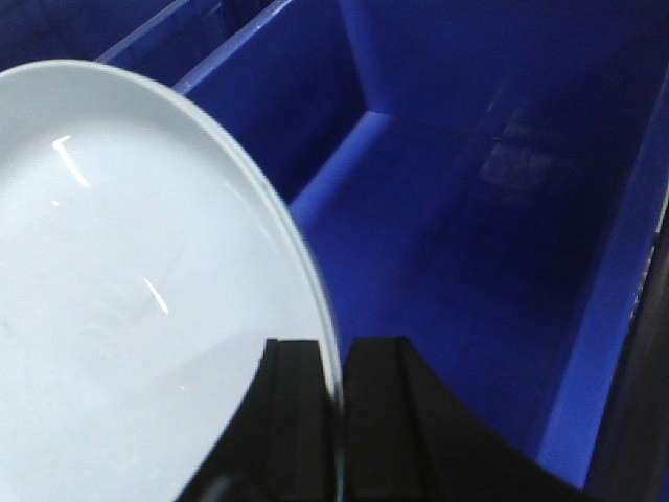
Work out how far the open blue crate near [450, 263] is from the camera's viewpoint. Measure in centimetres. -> 46.4 cm.
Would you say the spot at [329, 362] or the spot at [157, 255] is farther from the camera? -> The spot at [157, 255].
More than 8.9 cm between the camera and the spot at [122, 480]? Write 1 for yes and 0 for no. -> 1
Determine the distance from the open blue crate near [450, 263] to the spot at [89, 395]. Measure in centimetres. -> 35.4 cm.
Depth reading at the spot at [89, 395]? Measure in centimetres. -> 15.9 cm.
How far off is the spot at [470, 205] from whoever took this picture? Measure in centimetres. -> 50.0 cm.
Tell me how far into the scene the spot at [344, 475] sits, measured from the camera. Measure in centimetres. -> 7.9 cm.
